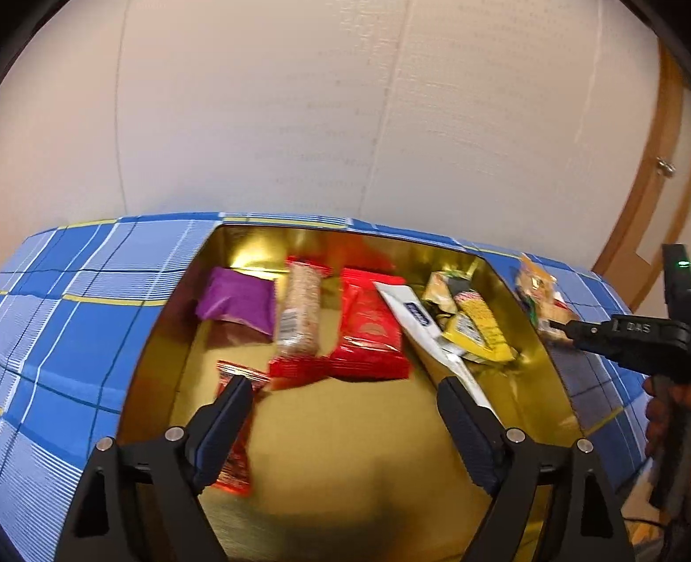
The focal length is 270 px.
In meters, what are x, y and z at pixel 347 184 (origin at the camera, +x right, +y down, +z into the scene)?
(0.003, -0.138, 0.372)

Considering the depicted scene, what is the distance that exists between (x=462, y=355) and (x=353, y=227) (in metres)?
0.227

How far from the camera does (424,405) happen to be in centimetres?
18.1

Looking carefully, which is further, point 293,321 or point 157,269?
point 157,269

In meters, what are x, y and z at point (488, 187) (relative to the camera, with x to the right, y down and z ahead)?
(0.242, -0.163, 0.396)

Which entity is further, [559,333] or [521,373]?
[559,333]

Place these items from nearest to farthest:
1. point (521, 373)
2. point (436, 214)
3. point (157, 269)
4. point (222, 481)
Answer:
point (222, 481) → point (521, 373) → point (157, 269) → point (436, 214)

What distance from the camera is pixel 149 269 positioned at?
23.8cm

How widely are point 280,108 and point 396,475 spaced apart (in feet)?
1.294

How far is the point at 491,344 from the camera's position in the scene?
0.198 meters

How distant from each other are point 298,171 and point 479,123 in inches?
11.16

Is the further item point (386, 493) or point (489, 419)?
point (386, 493)

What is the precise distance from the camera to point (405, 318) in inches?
8.37

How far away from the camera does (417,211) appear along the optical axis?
41.4cm

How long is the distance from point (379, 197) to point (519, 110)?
0.949ft

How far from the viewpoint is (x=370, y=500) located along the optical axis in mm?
120

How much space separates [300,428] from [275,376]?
40mm

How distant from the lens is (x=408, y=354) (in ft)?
0.706

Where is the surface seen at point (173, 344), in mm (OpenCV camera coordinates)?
(-119, 42, 156)

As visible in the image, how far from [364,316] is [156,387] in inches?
6.46

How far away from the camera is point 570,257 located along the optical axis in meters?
0.529

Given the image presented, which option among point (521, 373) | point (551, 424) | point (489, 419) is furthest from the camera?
point (521, 373)

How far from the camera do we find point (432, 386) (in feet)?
0.637
